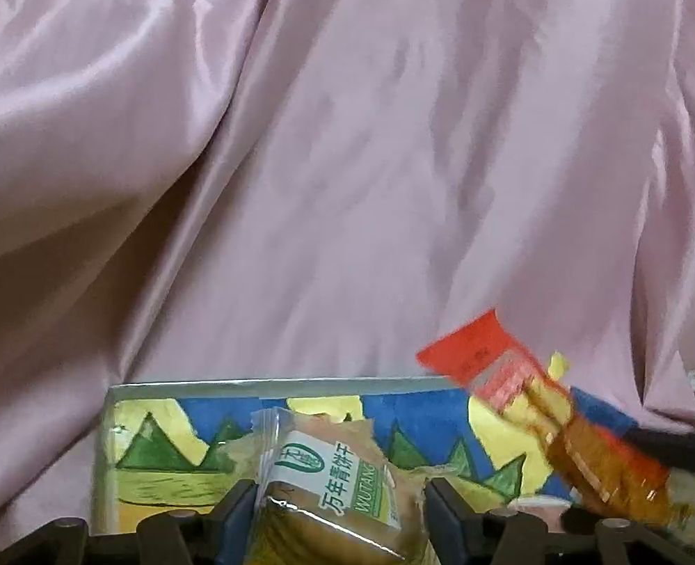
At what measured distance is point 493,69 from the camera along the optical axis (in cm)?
41.1

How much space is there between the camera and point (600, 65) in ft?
1.350

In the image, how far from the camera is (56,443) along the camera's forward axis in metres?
0.242

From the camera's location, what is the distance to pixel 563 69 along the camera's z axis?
40.5 cm

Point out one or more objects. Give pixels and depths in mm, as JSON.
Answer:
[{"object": "pink bedding", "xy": [337, 131], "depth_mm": 411}, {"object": "shallow box", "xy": [170, 444], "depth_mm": 286}]

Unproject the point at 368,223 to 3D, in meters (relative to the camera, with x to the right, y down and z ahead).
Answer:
(0.017, -0.048, 0.415)

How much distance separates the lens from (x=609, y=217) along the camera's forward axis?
0.517 meters

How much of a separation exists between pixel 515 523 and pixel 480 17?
0.437 meters

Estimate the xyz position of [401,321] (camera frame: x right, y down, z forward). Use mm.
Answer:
(44, 32, 426)

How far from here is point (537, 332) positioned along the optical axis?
0.510m

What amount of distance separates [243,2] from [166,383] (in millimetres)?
238

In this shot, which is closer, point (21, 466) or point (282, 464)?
point (282, 464)

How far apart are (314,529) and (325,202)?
312 mm

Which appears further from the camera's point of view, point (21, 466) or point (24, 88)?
point (21, 466)

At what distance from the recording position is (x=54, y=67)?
0.212 meters

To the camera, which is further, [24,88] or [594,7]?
[594,7]

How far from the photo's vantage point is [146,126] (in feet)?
0.646

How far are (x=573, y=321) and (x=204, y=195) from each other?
1.452ft
